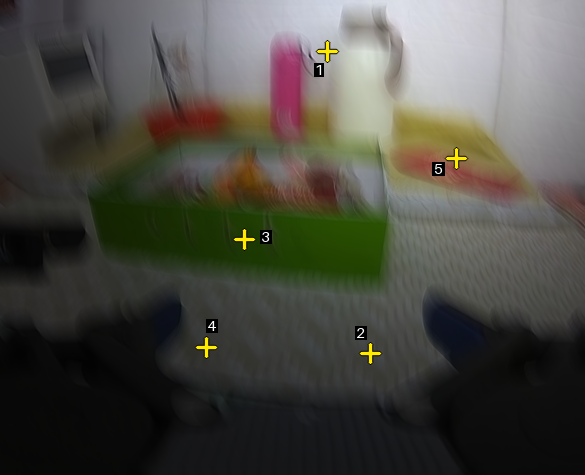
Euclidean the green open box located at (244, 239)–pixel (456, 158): 0.50 m
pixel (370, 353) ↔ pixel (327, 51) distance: 0.67 m
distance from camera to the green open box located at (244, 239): 0.31 m
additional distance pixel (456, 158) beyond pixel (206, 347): 0.39 m
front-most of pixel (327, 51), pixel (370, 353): pixel (370, 353)
